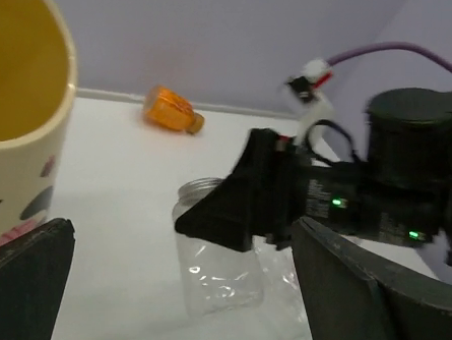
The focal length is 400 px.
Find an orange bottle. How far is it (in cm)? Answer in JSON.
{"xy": [168, 110], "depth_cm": 74.4}
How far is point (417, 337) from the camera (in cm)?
6.5
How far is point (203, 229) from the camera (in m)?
0.355
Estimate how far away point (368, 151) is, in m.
0.298
